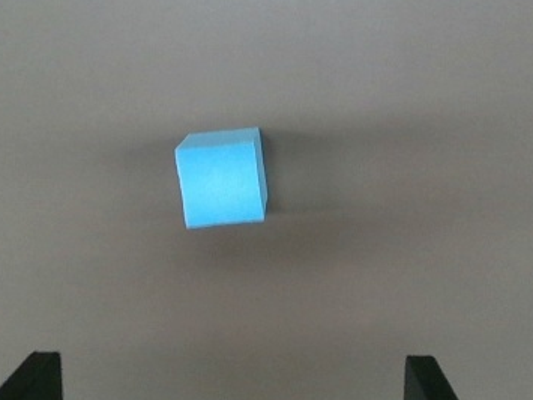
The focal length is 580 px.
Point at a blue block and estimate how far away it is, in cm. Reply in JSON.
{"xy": [218, 163], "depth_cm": 41.3}
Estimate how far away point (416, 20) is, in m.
0.452
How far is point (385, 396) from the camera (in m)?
0.532
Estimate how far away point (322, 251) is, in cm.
50.3
